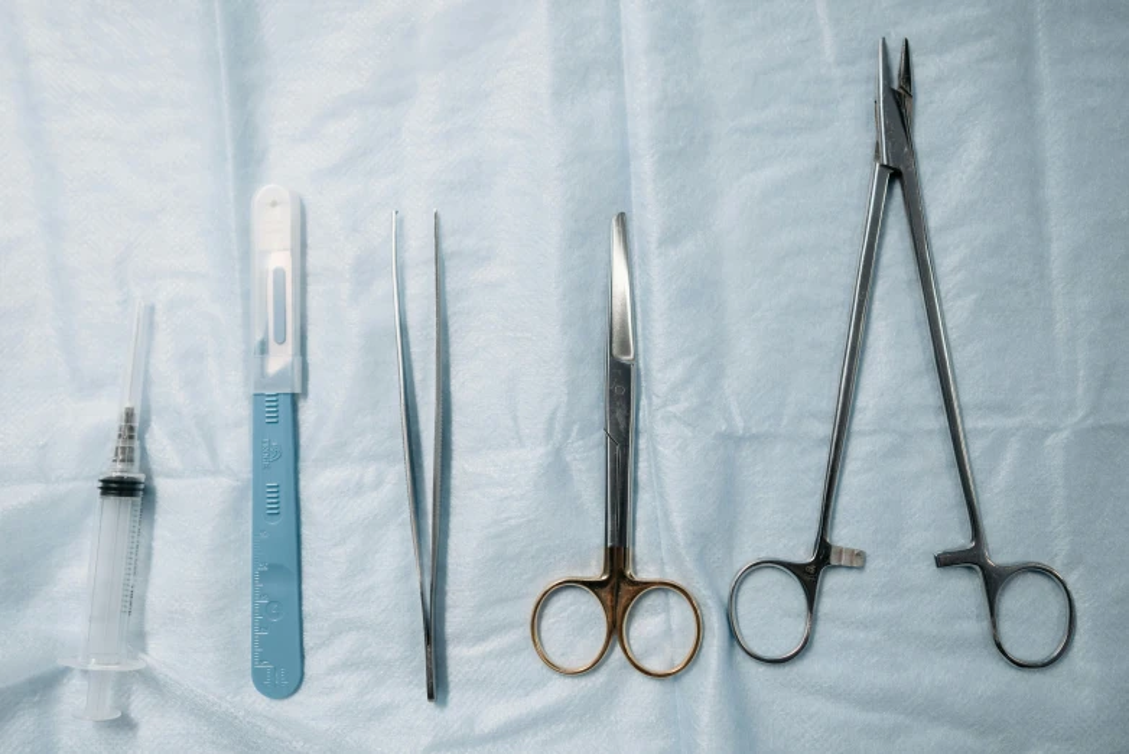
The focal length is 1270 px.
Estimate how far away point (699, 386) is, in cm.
39.5
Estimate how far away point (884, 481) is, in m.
0.39
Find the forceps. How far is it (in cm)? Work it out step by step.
Location: (825, 551)
Edges: (885, 44), (1015, 663)
Size in the image = sqrt((1015 - 885)**2 + (663 - 44)**2) = 633 px
Physical size ~ 19.1 cm
Distance = focal length * physical size / size in the image = 1270 * 19.1 / 633 = 38.3 cm
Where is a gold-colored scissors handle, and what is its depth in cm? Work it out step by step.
Location: (615, 613)
Edges: (533, 610), (700, 617)
Size in the image = sqrt((700 - 533)**2 + (617 - 610)**2) = 167 px
Physical size ~ 5.0 cm
Distance = focal length * physical size / size in the image = 1270 * 5.0 / 167 = 38.0 cm
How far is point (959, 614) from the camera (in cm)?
38.8
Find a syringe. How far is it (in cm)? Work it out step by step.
Location: (114, 545)
Edges: (97, 718), (140, 302)
Size in the image = sqrt((140 - 97)**2 + (718 - 302)**2) = 418 px
Physical size ~ 12.9 cm
Distance = focal length * physical size / size in the image = 1270 * 12.9 / 418 = 39.2 cm
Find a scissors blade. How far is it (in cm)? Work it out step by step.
Location: (621, 298)
Edges: (620, 213), (622, 361)
Size in the image = sqrt((622 - 620)**2 + (361 - 213)**2) = 148 px
Physical size ~ 4.5 cm
Distance = focal length * physical size / size in the image = 1270 * 4.5 / 148 = 38.6 cm
